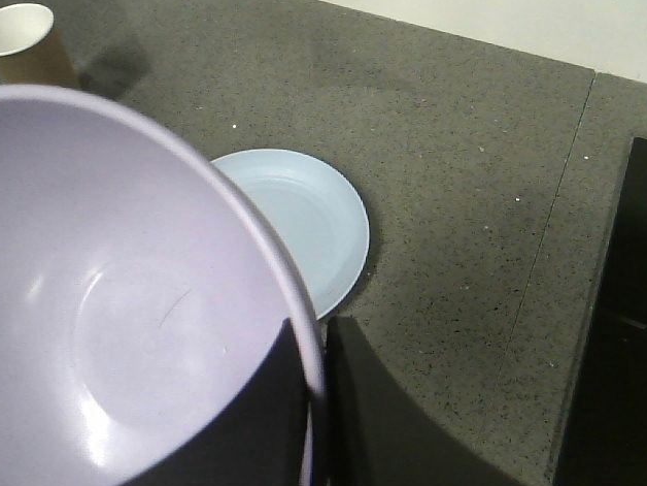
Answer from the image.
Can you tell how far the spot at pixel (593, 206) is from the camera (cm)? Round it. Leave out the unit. 54
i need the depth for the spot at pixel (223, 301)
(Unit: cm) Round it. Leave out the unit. 15
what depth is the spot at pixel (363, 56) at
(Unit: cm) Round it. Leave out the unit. 68
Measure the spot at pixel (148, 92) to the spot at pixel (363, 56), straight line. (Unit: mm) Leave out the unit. 289
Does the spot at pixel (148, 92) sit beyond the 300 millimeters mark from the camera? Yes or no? Yes
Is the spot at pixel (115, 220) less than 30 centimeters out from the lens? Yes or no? Yes
